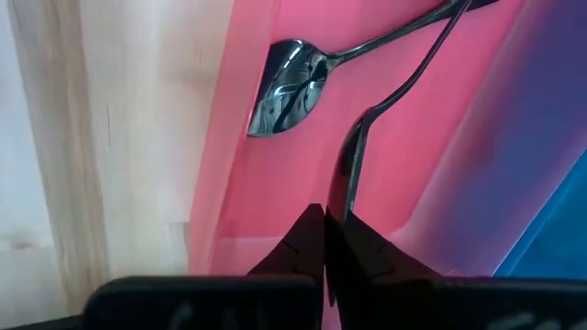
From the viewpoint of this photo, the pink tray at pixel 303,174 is 18.2 centimeters away.
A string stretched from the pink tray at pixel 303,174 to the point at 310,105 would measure 4.7 centimeters.
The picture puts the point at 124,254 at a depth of 16.2 centimeters.
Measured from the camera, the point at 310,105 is 15.1 centimeters away.
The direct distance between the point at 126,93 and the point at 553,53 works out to 22.8 centimeters.
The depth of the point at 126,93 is 12.5 centimeters.
